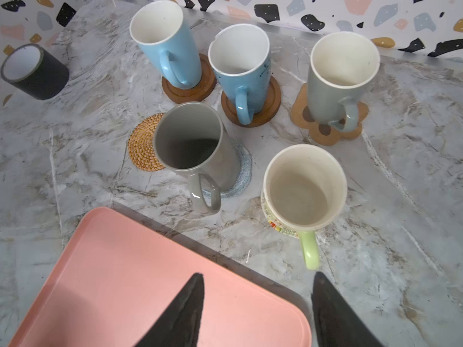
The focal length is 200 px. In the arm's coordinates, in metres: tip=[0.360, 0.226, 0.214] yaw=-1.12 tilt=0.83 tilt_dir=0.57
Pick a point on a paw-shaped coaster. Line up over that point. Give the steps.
Paw-shaped coaster: pixel (324, 134)
Where the gripper would land: (273, 260)
Error right in the picture ≈ 0.091 m
Error up in the picture ≈ 0.179 m
Picture right, in the arm's axes = (cos(yaw), sin(yaw)) = (cos(-1.12), sin(-1.12)) = (0.436, -0.900)
Picture up, in the arm's axes = (-sin(yaw), cos(yaw)) = (0.900, 0.436)
Move = error right × picture right + error up × picture up = 0.091 × (0.436, -0.900) + 0.179 × (0.900, 0.436) = (0.201, -0.004) m
Goal = tip + move = (0.360, 0.226) + (0.201, -0.004) = (0.561, 0.222) m
Distance to move = √(0.201² + (-0.004)²) = 0.201 m
Already lined up (within 0.02 m)? 0.201 ≥ 0.02, so no
